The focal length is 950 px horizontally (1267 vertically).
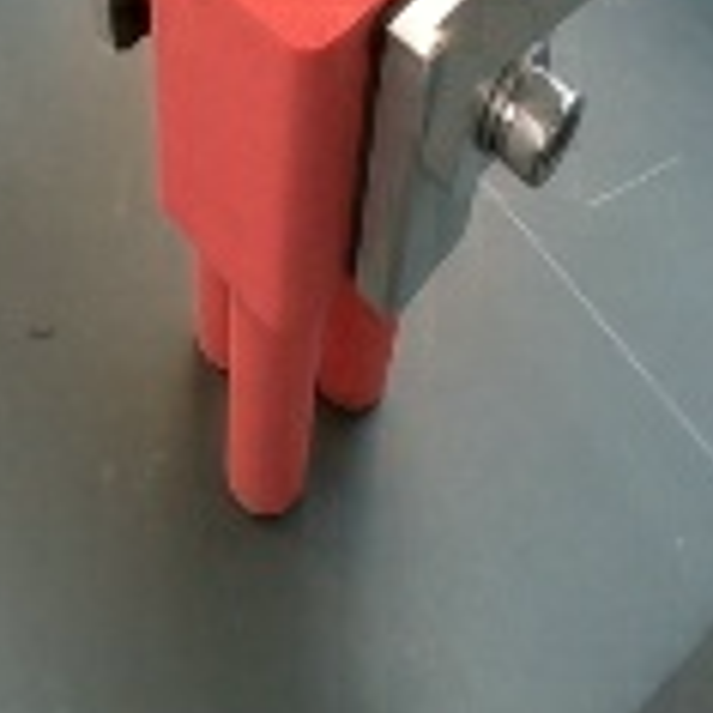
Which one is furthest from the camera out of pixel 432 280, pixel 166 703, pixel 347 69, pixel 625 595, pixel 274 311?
pixel 432 280

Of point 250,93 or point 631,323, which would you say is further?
point 631,323

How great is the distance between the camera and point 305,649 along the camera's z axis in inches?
7.04

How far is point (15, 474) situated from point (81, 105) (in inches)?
3.11

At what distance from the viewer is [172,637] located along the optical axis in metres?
0.176

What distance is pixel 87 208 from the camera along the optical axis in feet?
0.707

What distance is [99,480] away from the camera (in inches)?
7.37

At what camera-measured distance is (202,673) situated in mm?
174

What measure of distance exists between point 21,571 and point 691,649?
12.8 cm

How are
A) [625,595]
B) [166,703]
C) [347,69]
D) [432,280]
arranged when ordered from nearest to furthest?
[347,69]
[166,703]
[625,595]
[432,280]

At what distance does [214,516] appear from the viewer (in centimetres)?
18.7

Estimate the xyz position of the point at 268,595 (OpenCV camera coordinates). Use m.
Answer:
(-0.017, 0.034, 0.182)

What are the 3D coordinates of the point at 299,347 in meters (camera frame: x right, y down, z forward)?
(-0.010, -0.001, 0.160)

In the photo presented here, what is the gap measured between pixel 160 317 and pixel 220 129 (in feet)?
0.265

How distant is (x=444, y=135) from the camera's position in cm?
12.4

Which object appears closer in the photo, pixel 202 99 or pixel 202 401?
pixel 202 99

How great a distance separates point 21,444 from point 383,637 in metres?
0.078

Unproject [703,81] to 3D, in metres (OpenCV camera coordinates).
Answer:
(0.090, -0.054, 0.258)

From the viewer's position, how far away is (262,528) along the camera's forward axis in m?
0.188

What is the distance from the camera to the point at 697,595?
0.195m

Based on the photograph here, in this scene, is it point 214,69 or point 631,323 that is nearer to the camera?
point 214,69

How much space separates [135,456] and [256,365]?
1.69 inches

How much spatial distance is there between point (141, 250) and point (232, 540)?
5.8cm
